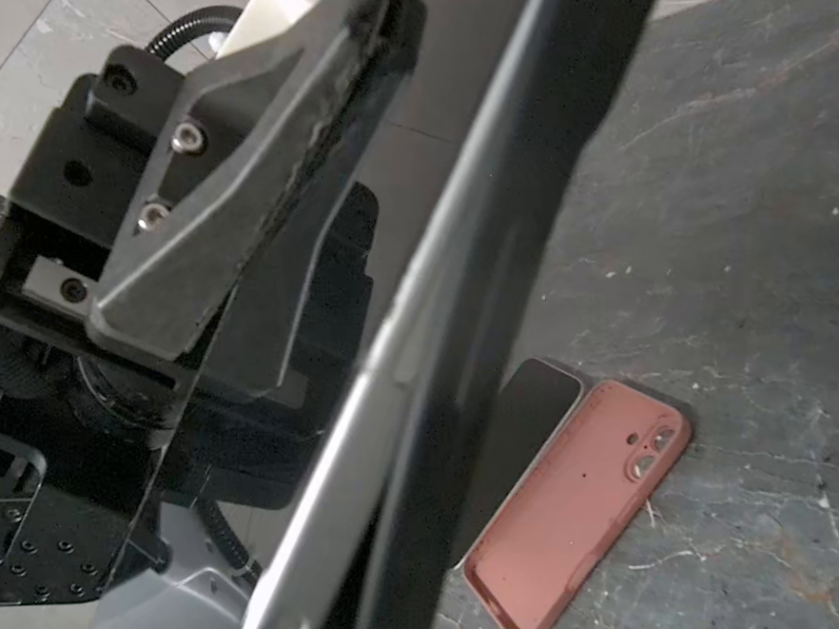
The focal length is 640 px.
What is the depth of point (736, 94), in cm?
46.9
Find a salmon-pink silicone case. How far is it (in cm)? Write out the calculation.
Location: (559, 522)
Edges: (490, 614), (653, 399)
Apparent size = √((653 - 490)² + (614 - 399)²) = 270 px
Actual size ≈ 15.2 cm
Distance = focal length · actual size / apparent size = 640 · 15.2 / 270 = 36.0 cm
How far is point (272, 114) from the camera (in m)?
0.108
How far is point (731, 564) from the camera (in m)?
0.295
